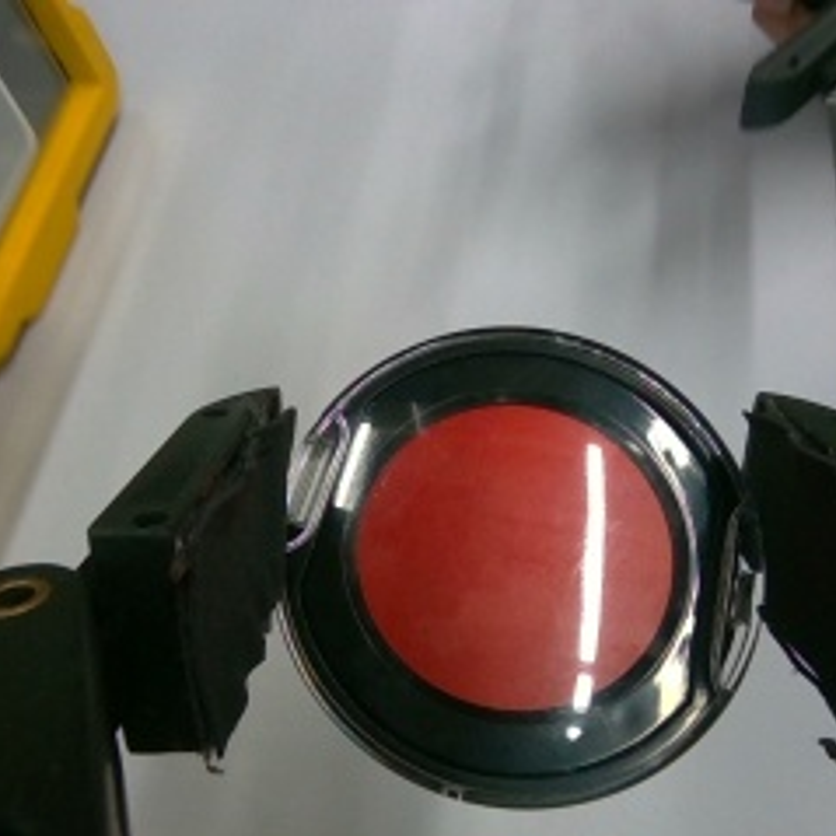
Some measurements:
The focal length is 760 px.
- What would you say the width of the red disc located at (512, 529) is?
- 3.6 centimeters
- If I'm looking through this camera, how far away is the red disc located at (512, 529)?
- 8.5 centimeters
